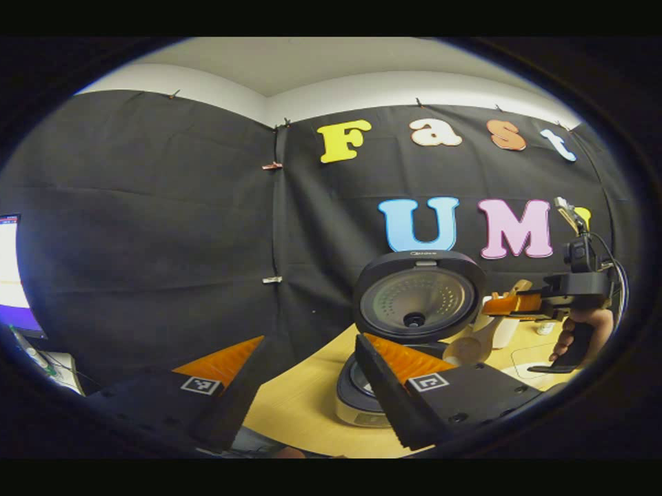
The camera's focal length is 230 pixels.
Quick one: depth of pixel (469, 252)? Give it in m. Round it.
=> 0.78
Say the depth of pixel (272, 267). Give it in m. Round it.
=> 1.09
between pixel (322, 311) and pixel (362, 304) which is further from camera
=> pixel (322, 311)
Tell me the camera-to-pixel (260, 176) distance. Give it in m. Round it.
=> 1.03
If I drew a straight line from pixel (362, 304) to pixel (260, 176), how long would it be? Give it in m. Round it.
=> 0.93
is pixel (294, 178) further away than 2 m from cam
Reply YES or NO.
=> NO
